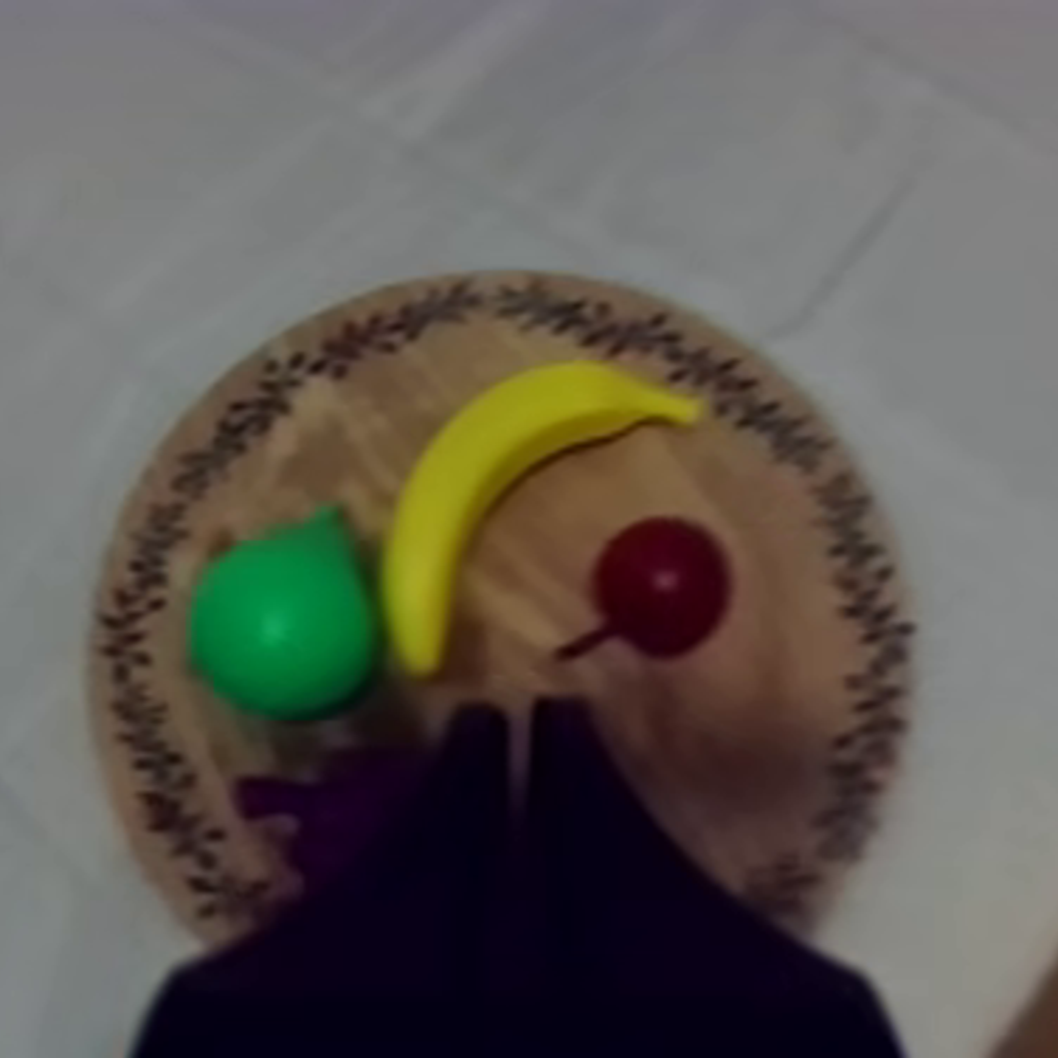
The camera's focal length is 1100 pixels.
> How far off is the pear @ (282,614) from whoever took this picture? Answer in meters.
0.351 meters
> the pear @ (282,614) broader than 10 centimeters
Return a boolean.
false
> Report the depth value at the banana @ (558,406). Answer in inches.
15.8 inches
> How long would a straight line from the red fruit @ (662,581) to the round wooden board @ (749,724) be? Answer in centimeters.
6.3 centimeters
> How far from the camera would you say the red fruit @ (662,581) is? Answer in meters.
0.365 meters
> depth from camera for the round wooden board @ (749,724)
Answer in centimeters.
38.1 centimeters
